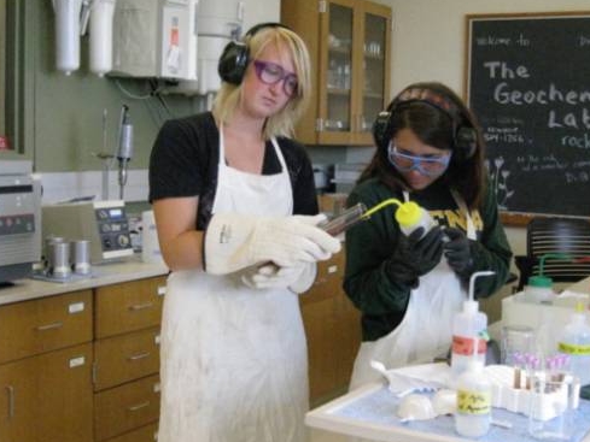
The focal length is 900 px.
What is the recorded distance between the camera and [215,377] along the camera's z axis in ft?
7.26

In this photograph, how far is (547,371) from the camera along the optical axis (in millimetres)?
1768

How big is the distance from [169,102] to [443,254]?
2.61 meters

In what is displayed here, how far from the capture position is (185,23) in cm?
399

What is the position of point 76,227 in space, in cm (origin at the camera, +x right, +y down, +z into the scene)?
(-85, 2, 357)

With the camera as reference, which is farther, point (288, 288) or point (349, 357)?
point (349, 357)

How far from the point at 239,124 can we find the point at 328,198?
3.19 metres

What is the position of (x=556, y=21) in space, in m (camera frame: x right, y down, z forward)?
(1.59, -1.21, 5.36)

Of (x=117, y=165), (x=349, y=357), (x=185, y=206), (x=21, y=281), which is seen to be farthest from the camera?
(x=349, y=357)

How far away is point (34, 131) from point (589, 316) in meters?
2.51

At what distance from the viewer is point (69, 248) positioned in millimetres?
3335

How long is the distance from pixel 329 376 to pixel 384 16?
2.41 meters

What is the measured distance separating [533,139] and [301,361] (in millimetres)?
3595

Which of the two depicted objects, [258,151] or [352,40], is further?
[352,40]

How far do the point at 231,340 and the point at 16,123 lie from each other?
1.94m

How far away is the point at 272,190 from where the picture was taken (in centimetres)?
227

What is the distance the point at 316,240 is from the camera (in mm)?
2001

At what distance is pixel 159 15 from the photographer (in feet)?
12.8

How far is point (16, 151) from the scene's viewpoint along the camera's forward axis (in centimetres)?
374

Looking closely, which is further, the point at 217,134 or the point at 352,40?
the point at 352,40

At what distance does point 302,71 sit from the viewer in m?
2.21

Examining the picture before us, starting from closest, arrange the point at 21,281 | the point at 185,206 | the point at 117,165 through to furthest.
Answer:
the point at 185,206 < the point at 21,281 < the point at 117,165

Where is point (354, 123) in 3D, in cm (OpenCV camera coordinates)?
(37, -61, 556)
